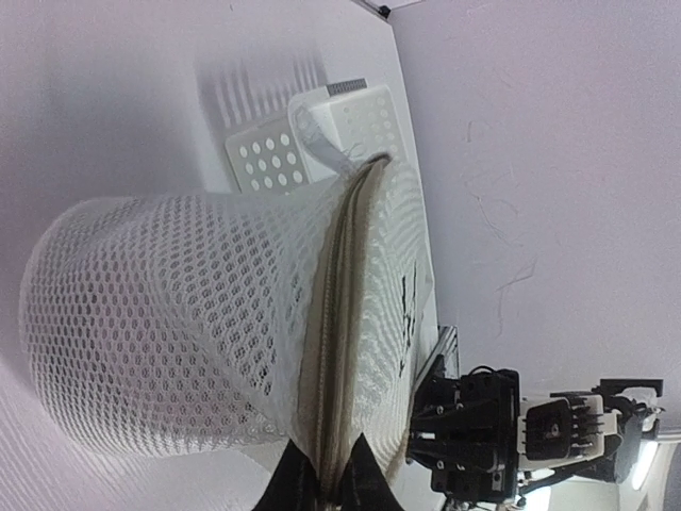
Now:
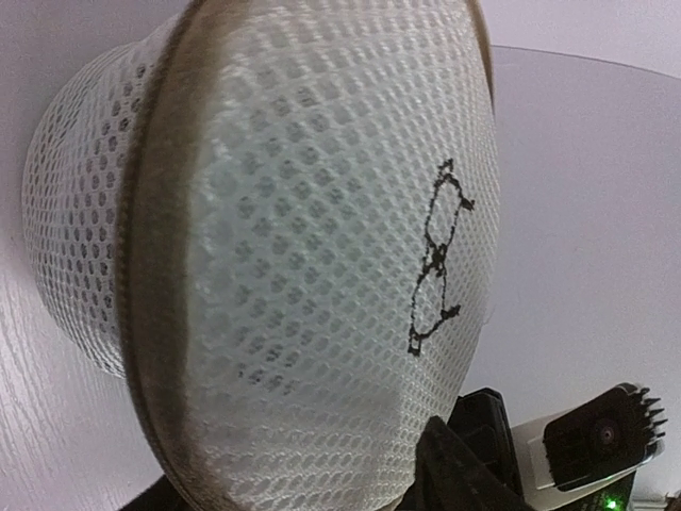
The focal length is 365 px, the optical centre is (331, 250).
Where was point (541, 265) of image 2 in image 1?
[571, 204]
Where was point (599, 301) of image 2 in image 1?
[641, 228]
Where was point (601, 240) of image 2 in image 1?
[628, 163]
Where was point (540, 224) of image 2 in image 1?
[559, 162]
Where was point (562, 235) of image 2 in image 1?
[586, 168]
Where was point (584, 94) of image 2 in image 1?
[569, 13]
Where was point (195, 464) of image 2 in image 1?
on the gripper
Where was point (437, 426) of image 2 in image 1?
on the gripper
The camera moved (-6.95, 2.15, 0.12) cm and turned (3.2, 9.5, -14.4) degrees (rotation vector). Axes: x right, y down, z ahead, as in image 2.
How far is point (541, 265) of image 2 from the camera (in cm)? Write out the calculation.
Match in image 1: (571, 204)
Lens distortion: too large to triangulate
Depth ~ 68.5 cm
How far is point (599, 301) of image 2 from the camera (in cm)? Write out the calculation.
Match in image 1: (641, 228)
Lens distortion: too large to triangulate
Depth ~ 63.3 cm
